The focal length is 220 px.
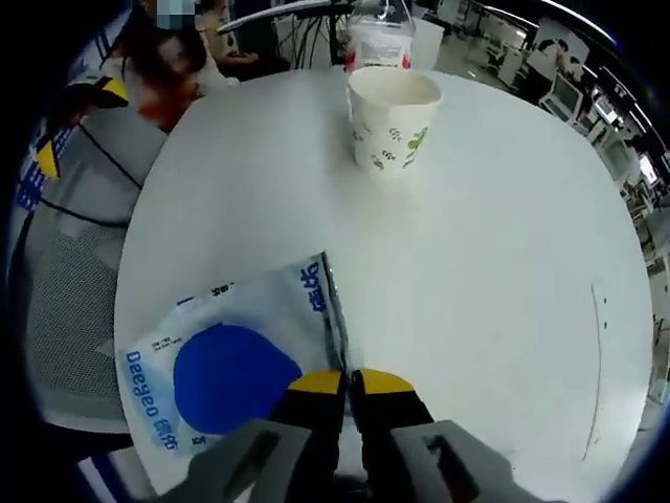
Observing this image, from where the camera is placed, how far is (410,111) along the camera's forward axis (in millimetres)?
107

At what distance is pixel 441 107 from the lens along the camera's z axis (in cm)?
23.0

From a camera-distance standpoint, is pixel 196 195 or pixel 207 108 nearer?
pixel 196 195

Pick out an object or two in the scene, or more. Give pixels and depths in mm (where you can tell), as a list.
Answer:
- paper cup (392,118): 115 mm
- white counter (503,293): 146 mm
- water bottle (377,37)
- wipes pack (236,363): 114 mm

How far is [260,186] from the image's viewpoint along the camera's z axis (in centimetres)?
17.9

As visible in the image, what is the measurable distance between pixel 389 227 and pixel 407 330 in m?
0.08

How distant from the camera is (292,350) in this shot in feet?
0.42

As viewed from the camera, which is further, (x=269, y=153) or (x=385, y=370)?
(x=269, y=153)

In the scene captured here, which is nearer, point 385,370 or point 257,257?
point 385,370

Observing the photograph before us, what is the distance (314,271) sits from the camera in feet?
0.49

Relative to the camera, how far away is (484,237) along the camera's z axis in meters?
0.16

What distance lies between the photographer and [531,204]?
17.7cm

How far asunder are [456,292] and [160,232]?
279 millimetres

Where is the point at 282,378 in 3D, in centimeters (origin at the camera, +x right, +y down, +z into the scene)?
(-3.8, 6.8, 11.4)

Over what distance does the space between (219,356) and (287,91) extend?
13.25 inches

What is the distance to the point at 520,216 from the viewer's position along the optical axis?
17.1cm

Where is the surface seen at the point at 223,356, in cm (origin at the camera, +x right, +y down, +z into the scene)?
(-7.7, 5.9, 11.5)

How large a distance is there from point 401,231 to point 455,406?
0.454 feet
